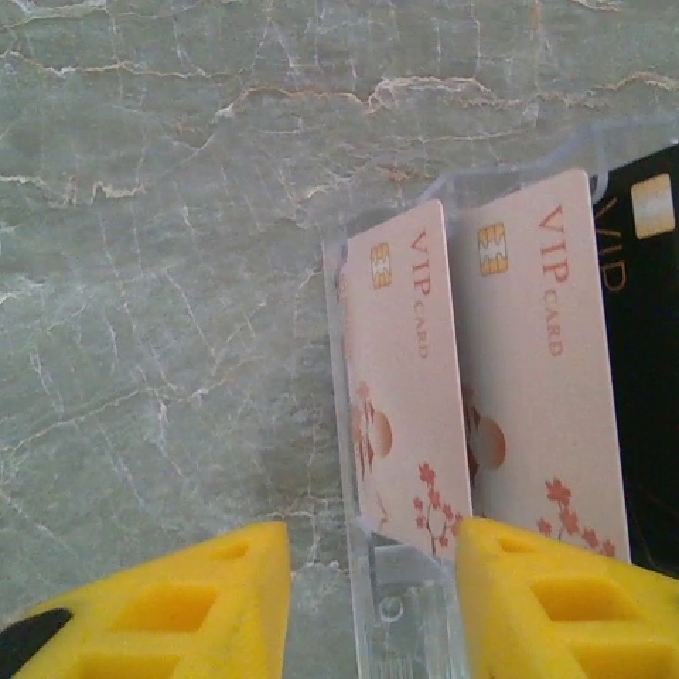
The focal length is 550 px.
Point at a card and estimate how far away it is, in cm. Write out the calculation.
Position in the image: (396, 293)
Edge pixels: (388, 221), (418, 546)
Apparent size = √((418 − 388)² + (546 − 221)²) = 326 px
Real size ≈ 8.3 cm
Depth = focal length × real size ÷ apparent size = 550 × 8.3 ÷ 326 = 14.0 cm
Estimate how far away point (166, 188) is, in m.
0.174
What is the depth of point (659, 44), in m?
0.185
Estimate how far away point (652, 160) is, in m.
0.108
